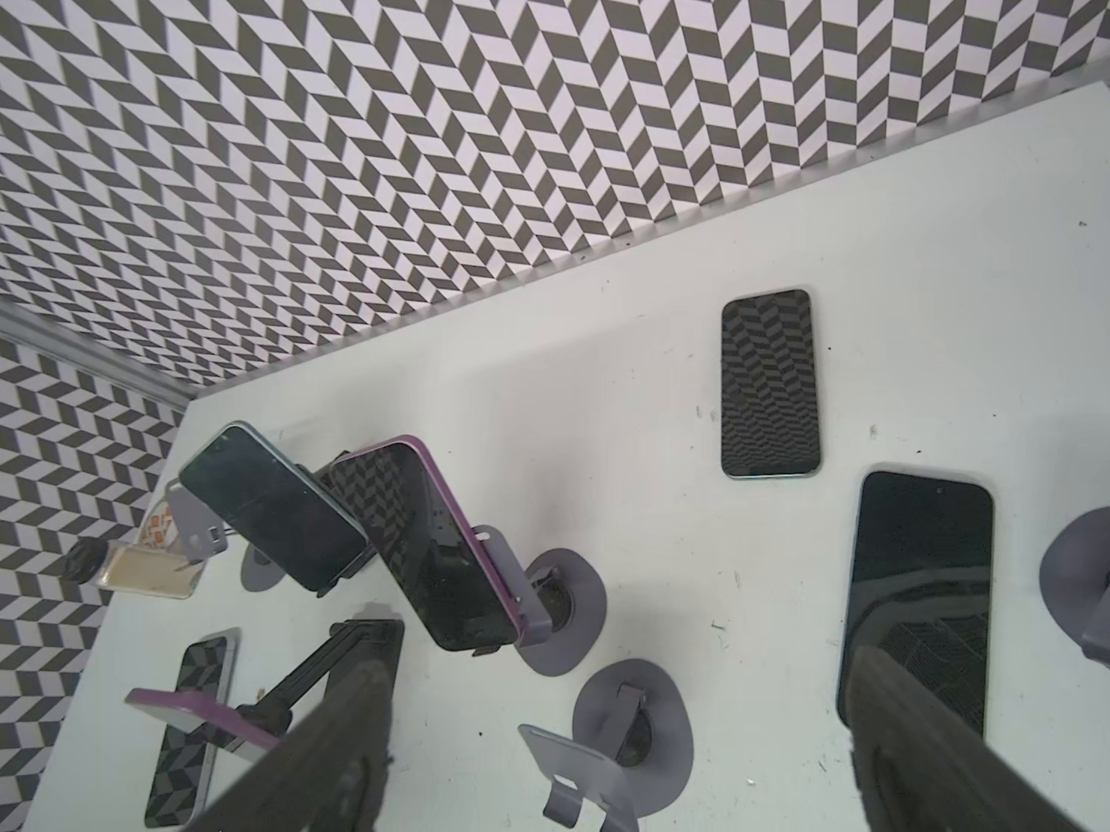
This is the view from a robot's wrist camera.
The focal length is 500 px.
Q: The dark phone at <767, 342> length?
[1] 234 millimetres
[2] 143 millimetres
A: 2
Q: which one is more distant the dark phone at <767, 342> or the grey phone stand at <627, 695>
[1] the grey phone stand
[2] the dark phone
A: 2
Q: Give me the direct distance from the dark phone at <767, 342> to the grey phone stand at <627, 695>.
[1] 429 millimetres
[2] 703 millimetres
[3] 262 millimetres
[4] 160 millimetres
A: 3
